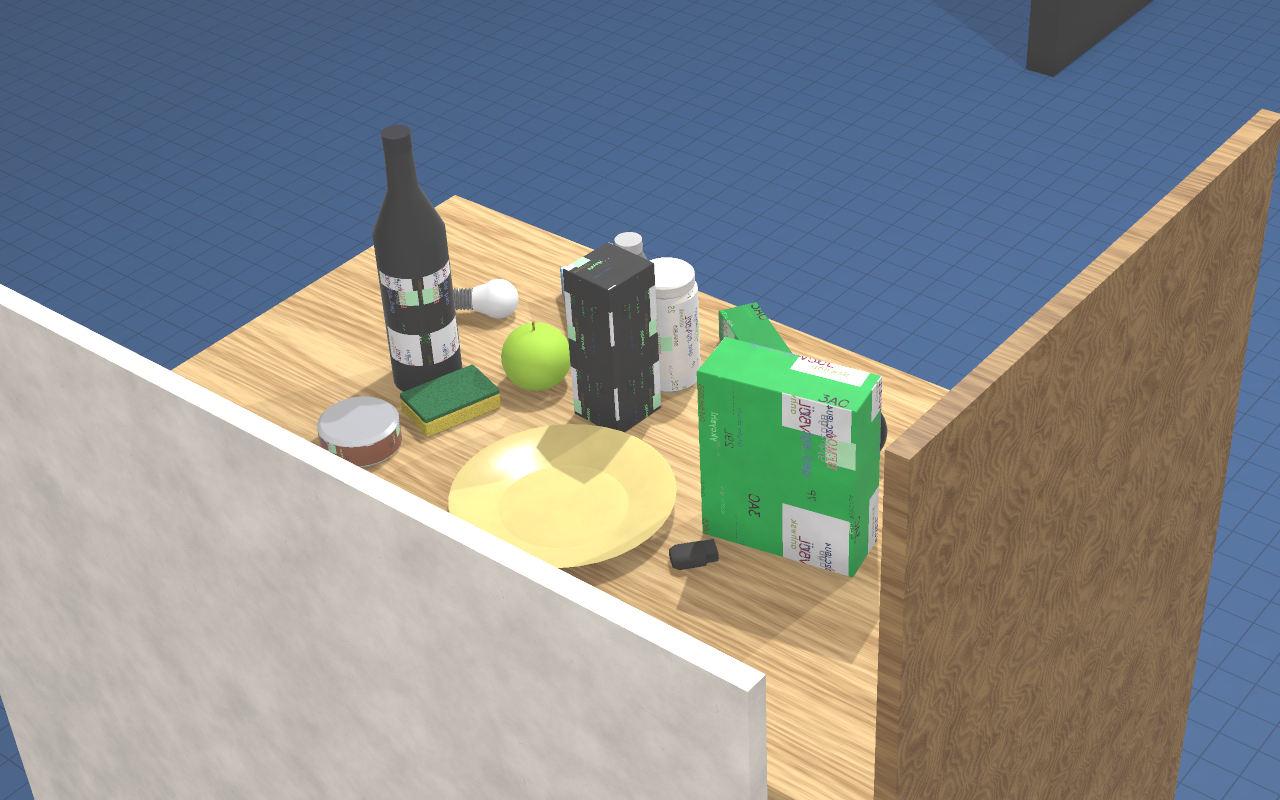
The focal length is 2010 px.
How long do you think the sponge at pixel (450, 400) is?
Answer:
Somewhere around 0.3 ft.
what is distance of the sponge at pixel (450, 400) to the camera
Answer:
About 6.9 ft from the camera.
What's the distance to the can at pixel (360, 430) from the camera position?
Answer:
It's about 6.8 ft away.
